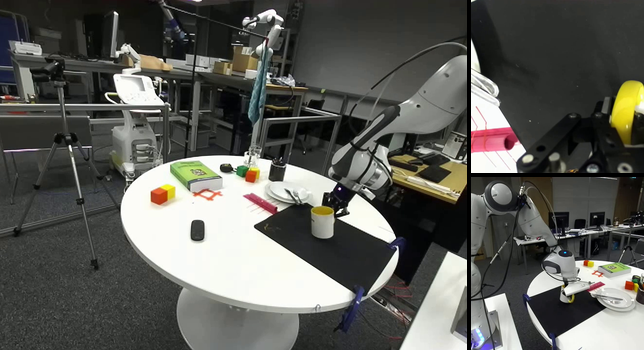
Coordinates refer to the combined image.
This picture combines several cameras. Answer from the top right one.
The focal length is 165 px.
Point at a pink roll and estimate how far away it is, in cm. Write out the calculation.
Pixel: (475, 145)
Endpoints: (478, 130), (480, 152)
Size in pixels = √((480 - 478)² + (152 - 130)²) = 22 px
Actual size ≈ 4.2 cm
Distance = focal length × actual size / size in pixels = 165 × 4.2 / 22 = 31.5 cm
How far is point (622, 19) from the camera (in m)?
0.168
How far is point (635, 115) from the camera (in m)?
0.129
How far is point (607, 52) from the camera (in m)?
0.186
